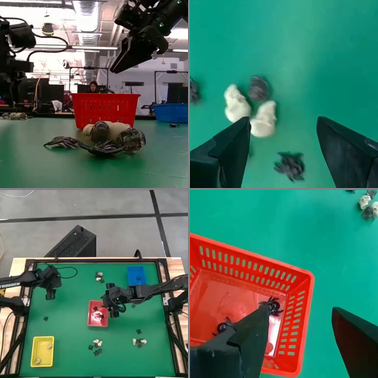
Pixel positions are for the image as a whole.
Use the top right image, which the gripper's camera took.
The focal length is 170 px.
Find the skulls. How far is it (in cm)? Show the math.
Location: (236, 105)
Opposite edges: (225, 109), (245, 97)
Span in pixels = sqrt((245 - 225)^2 + (109 - 97)^2) = 23 px
True span ≈ 1.9 cm
Distance from the camera = focal length * true span / span in pixels = 170 * 1.9 / 23 = 14.0 cm
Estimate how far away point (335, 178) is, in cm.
8.4
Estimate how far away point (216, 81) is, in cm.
15.1
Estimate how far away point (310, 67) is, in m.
0.13
